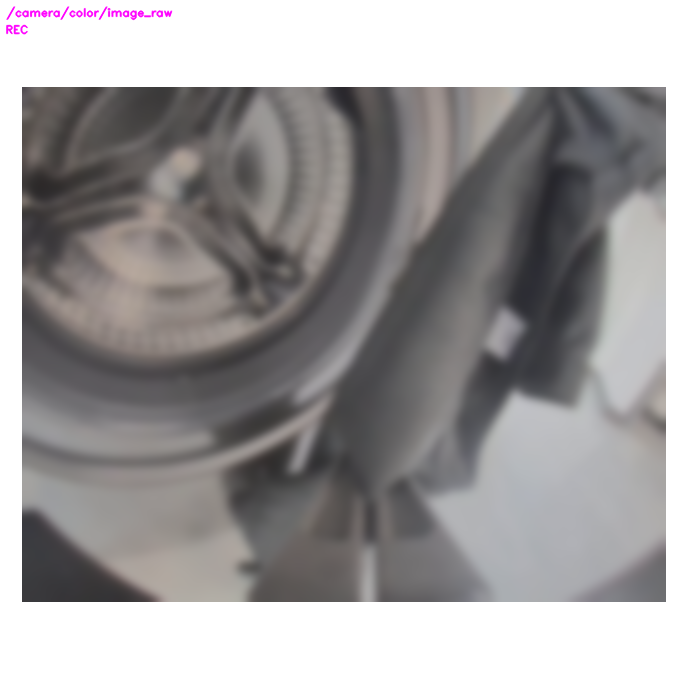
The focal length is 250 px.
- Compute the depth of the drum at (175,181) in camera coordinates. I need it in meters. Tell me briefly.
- About 0.267 m from the camera.
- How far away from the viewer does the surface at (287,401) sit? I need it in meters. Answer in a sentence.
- I'd say 0.239 m.
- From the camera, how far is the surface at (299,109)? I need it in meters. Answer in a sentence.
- The camera is 0.305 m from the surface at (299,109).
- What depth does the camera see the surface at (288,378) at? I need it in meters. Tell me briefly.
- 0.220 m, roughly.
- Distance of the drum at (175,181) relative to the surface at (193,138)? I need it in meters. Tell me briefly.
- Roughly 0.067 m in a straight line.
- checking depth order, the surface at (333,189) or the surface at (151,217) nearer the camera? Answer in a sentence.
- The surface at (151,217) is in front.
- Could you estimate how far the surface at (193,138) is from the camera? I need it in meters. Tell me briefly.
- 0.240 m.
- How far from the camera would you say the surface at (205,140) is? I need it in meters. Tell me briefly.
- Looks like 0.251 m.
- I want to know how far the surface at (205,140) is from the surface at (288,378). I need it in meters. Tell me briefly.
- 0.353 m
